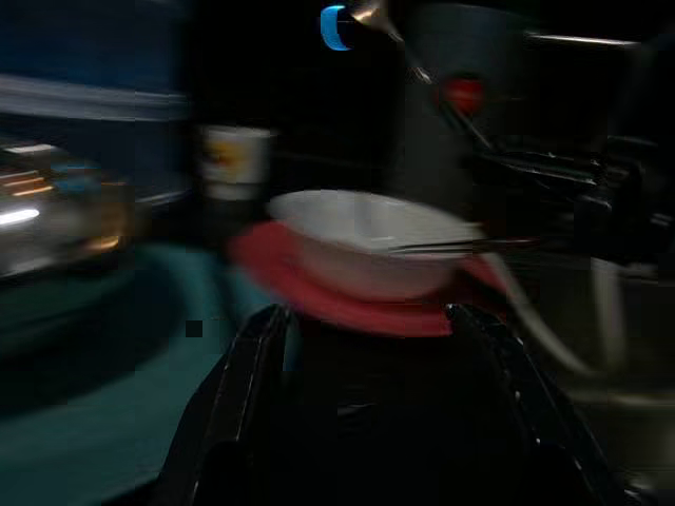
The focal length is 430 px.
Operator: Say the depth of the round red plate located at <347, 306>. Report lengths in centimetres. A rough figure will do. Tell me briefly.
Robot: The round red plate located at <347, 306> lies at roughly 27 cm from the camera.
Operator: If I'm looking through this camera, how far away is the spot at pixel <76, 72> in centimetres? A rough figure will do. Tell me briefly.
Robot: From where the picture was taken, the spot at pixel <76, 72> is about 38 cm away.
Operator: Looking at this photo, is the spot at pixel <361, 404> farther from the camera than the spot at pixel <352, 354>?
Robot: no
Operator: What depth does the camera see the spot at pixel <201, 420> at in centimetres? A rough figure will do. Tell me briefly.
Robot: The spot at pixel <201, 420> has a depth from the camera of 7 cm.
